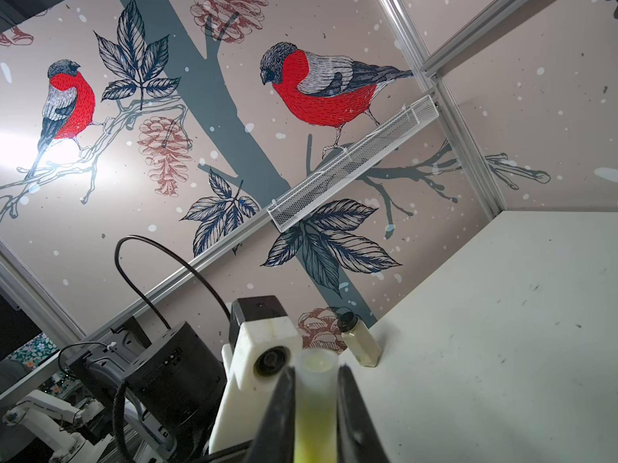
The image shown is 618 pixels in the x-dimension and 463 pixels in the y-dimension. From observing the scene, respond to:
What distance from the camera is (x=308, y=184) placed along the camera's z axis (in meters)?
0.619

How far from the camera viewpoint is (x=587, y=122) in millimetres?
483

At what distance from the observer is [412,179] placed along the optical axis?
0.730 metres

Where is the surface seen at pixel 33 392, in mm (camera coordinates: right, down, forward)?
(-930, 510, 941)

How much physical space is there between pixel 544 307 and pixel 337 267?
418mm

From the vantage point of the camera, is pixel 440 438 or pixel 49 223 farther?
pixel 49 223

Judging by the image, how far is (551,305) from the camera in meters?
0.418

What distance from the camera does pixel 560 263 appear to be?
1.541ft

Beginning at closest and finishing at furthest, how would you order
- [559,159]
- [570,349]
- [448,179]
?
[570,349], [559,159], [448,179]

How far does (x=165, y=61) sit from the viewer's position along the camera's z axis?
0.601 metres

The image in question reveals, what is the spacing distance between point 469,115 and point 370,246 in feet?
1.342

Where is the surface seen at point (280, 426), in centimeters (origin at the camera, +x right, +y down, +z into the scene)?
(-0.7, 4.4, 6.6)

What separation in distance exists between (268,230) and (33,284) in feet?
1.613

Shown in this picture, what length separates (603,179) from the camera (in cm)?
50.9

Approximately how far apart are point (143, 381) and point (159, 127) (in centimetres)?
56.2

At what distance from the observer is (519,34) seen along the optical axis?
494mm

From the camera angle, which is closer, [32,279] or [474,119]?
[32,279]
